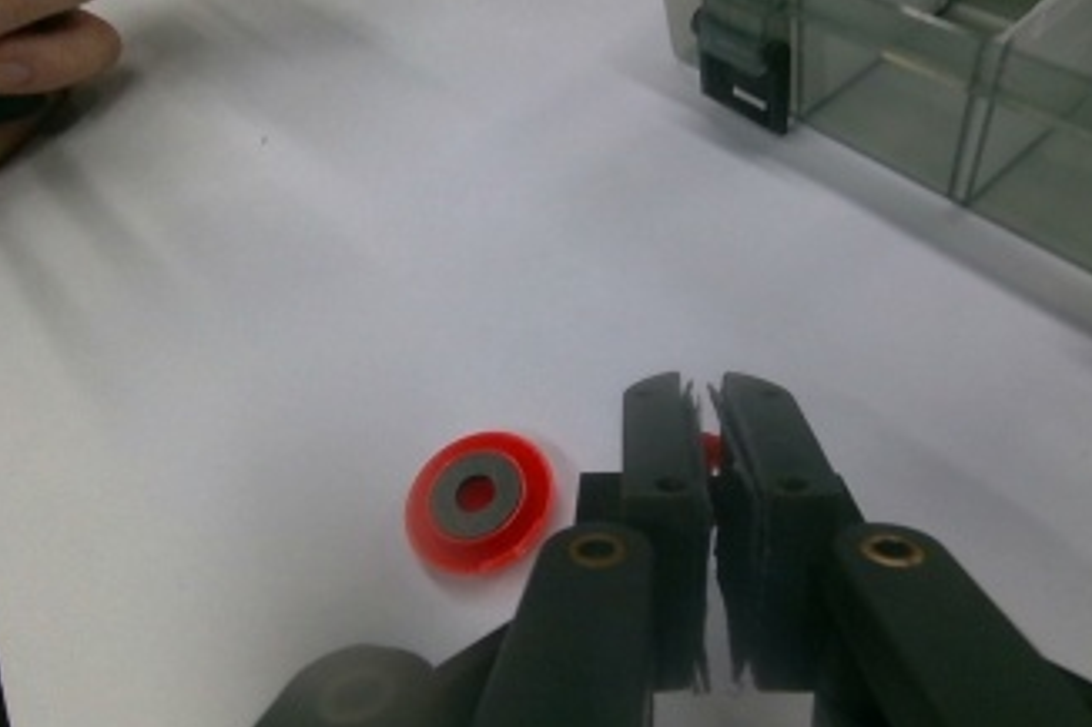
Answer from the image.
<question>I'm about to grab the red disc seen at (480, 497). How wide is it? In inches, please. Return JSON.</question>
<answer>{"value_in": 1.1}</answer>
